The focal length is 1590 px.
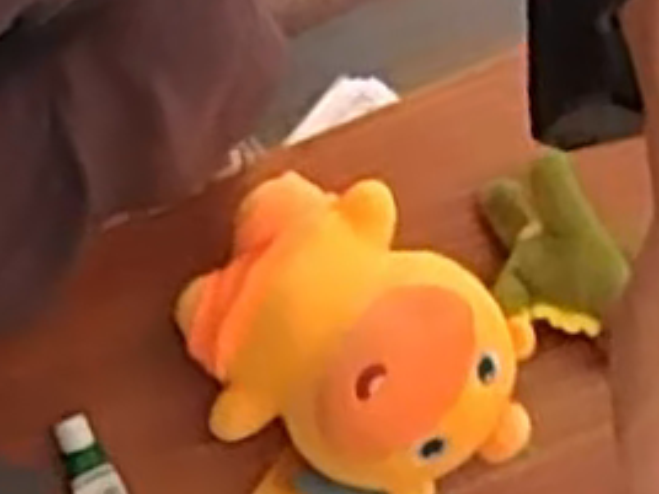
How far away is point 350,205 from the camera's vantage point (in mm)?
843

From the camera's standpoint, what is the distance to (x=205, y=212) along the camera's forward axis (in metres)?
0.970

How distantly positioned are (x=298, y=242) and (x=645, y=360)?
0.445m

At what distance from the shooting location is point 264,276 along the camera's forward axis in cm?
81.9

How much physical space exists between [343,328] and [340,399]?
0.035 m

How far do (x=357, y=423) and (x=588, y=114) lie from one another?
0.358 m

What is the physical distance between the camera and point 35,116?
0.552 meters

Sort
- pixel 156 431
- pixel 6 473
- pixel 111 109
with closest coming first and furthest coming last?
pixel 111 109, pixel 6 473, pixel 156 431

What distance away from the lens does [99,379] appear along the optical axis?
2.887 ft

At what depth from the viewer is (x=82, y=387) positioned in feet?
2.875

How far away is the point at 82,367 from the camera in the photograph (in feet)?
2.887

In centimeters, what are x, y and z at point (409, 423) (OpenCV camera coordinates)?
(3.8, 8.7, 79.1)

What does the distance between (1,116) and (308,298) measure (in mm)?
285

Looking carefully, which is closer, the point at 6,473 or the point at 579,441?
the point at 6,473

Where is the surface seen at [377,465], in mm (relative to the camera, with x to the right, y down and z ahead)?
(23, 111, 817)

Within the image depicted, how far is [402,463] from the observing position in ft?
2.684

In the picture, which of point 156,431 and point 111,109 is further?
point 156,431

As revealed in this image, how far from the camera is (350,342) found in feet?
2.602

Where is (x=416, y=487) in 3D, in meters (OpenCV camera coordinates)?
(0.044, 0.125, 0.842)

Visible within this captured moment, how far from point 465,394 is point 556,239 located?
11.2cm

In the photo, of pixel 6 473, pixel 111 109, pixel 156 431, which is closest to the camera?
pixel 111 109

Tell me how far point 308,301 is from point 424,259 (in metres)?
0.070

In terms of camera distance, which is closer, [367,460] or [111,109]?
[111,109]
